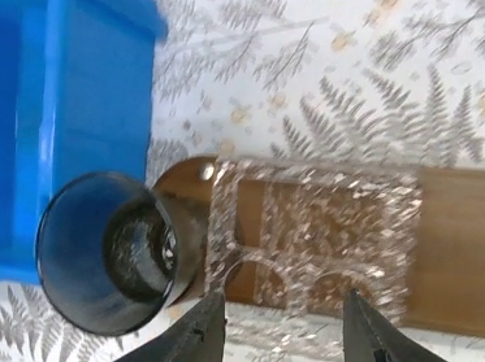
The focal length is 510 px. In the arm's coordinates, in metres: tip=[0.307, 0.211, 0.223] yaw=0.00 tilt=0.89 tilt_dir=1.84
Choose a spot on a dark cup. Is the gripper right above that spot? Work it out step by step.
Dark cup: pixel (118, 244)
Spot straight below the gripper: (351, 274)
Gap right in the image: about -0.144 m
Gap up in the image: about 0.012 m
Image right, in the arm's axes = (cos(yaw), sin(yaw)) = (cos(0.00), sin(0.00)) = (1.000, 0.000)
Image up, in the arm's axes = (-sin(yaw), cos(yaw)) = (0.000, 1.000)
Move = gap right * image right + gap up * image up = -0.144 * (1.000, 0.000) + 0.012 * (0.000, 1.000) = (-0.144, 0.012) m
Goal = tip + move = (0.307, 0.211) + (-0.144, 0.012) = (0.163, 0.223) m
Length of the move = sqrt((-0.144)^2 + 0.012^2) = 0.144 m
Lined up (within 0.02 m)? 0.144 >= 0.02, so no
